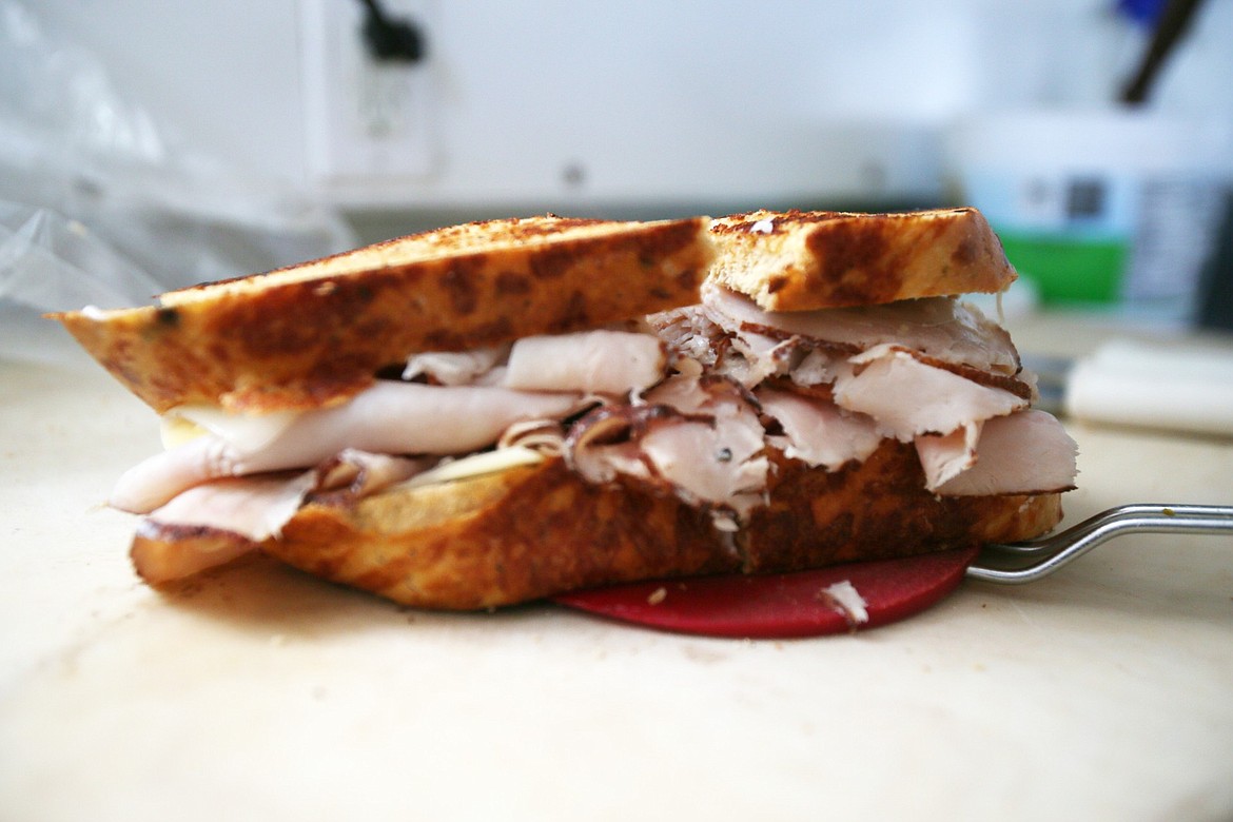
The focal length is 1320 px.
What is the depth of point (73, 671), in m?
0.18
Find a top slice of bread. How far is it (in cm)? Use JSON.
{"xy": [393, 310], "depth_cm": 19.2}
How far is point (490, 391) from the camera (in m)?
0.19
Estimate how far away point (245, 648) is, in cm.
18.2
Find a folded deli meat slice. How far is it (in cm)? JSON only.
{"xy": [348, 429], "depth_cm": 19.1}
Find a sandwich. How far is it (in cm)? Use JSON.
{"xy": [587, 408], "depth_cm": 19.9}
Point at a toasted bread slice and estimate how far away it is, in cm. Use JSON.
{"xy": [633, 532], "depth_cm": 19.7}
